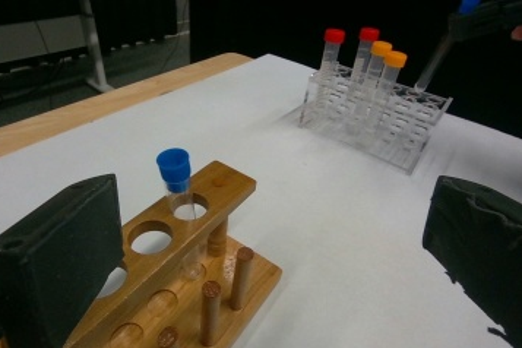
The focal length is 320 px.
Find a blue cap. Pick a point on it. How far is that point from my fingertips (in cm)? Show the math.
Where the fingertips would meet: pixel (271, 194), depth ≈ 11.2 cm
Blue cap: pixel (173, 158), depth ≈ 16.0 cm
Ahead = object depth - fingertip depth = 16.0 - 11.2 = 4.8 cm
Right of the fingertips ≈ -4.5 cm
Down from the fingertips ≈ -1.5 cm
Distance = √(ahead² + right² + down²) = √(4.8² + (-4.5)² + (-1.5)²) = 6.7 cm
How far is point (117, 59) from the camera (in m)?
2.150
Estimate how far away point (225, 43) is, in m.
1.402
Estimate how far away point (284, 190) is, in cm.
33.2
